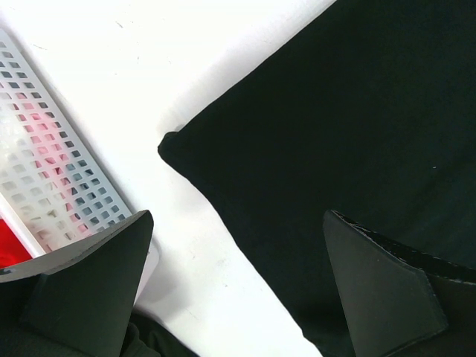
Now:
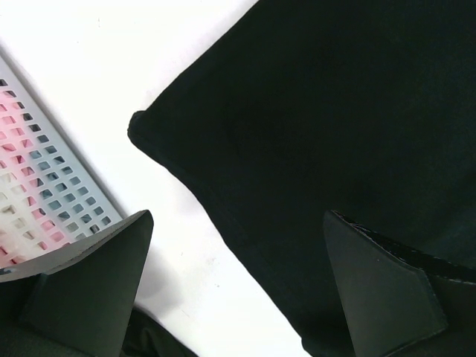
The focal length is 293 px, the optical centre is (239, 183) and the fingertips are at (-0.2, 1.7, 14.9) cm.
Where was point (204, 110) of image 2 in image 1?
[226, 132]
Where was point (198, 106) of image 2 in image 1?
[222, 129]
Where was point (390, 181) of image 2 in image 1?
[372, 188]
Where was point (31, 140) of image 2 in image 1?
[67, 155]
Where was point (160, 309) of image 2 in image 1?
[168, 312]
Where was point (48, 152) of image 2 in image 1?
[80, 165]
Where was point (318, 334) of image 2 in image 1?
[316, 321]
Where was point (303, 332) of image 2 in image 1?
[302, 322]
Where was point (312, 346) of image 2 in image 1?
[310, 332]
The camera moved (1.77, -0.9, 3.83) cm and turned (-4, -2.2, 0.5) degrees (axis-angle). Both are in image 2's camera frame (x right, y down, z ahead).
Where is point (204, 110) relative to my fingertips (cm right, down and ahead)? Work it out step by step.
Match in image 1: (226, 132)
Lens distortion: small
Corrected for the turn = (226, 132) rotated by (4, 2.2, -0.5) degrees = (237, 111)
Disparity in x = 237 − 204 = 33 px
Pixels from centre = 237 − 239 = -2 px
Depth = (focal length × move right − pixels from centre × move ahead) ÷ disparity = (293 × 1.77 − (-2) × 3.83) ÷ 33 = (518.61 − (-7.66)) ÷ 33 = 526.27 ÷ 33 = 15.9 cm
Right of the camera = (x − centre x) × depth ÷ focal length = (204 − 239) × 15.9 ÷ 293 = -1.9 cm
Down from the camera = (y − centre y) × depth ÷ focal length = (110 − 183) × 15.9 ÷ 293 = -4.0 cm
Offset = (right, down, depth) − fingertips = (-1.9, -4.0, 15.9) − (-0.2, 1.7, 14.9) = (-1.7, -5.7, 1.0) cm
Between the fingers? no
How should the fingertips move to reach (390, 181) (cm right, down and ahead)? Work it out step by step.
Match in image 1: (372, 188)
Lens distortion: small
Corrected for the turn = (372, 188) rotated by (4, 2.2, -0.5) degrees = (386, 166)
Disparity in y = 166 − 181 = -15 px
Pixels from centre = 166 − 183 = -17 px
Depth = (focal length × move down − pixels from centre × move ahead) ÷ disparity = (293 × (-0.9) − (-17) × 3.83) ÷ (-15) = (-263.7 − (-65.11)) ÷ (-15) = -198.59 ÷ (-15) = 13.2 cm
Right of the camera = (x − centre x) × depth ÷ focal length = (390 − 239) × 13.2 ÷ 293 = 6.8 cm
Down from the camera = (y − centre y) × depth ÷ focal length = (181 − 183) × 13.2 ÷ 293 = -0.1 cm
Offset = (right, down, depth) − fingertips = (6.8, -0.1, 13.2) − (-0.2, 1.7, 14.9) = (7.0, -1.8, -1.7) cm
Between the fingers? no
